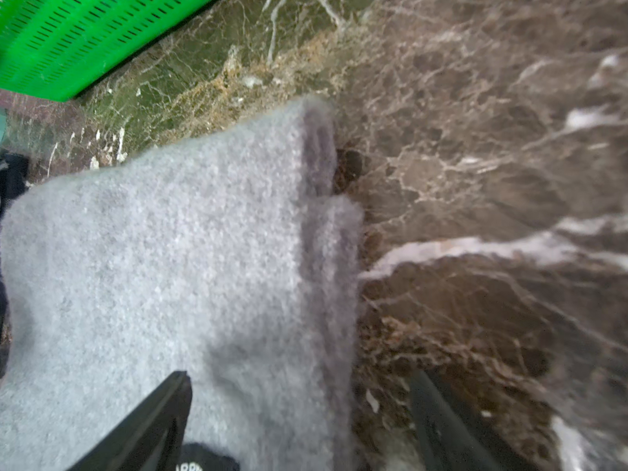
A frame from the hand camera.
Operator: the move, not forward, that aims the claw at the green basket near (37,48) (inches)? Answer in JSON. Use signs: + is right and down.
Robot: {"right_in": -8, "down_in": -5}
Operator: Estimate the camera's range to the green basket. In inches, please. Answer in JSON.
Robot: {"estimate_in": 8}
